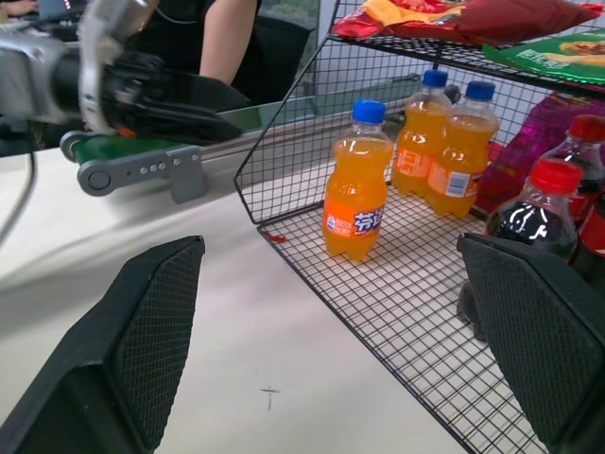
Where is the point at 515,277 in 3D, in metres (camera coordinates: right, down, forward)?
(0.045, 0.011, 0.077)

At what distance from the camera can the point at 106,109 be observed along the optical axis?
259 millimetres

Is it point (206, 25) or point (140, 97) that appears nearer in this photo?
point (140, 97)

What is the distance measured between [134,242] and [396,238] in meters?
0.293

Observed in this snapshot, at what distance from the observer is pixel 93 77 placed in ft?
0.818

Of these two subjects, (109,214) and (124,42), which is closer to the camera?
(124,42)

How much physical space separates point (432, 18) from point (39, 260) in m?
0.429

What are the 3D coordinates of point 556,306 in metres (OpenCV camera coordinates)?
(0.046, 0.014, 0.065)

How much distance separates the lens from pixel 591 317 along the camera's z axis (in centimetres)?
6.1

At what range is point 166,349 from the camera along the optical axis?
7.4 cm

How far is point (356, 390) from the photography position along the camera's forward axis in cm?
27.3

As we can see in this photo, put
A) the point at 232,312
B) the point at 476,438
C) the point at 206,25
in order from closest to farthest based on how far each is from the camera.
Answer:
the point at 476,438
the point at 232,312
the point at 206,25

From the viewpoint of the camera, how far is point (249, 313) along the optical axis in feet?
1.084

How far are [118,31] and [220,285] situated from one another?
0.222 metres

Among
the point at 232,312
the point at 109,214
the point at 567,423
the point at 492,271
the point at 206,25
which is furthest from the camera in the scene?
the point at 206,25

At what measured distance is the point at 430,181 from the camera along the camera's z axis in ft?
1.501

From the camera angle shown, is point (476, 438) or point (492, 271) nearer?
point (492, 271)

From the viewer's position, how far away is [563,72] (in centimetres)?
20.1

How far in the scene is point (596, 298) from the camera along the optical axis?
6.5cm

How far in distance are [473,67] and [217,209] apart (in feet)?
1.039

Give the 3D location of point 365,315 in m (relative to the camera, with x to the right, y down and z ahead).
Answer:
(0.060, 0.080, 0.333)

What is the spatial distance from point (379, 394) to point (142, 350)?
244 millimetres

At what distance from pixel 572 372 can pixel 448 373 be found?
254 millimetres
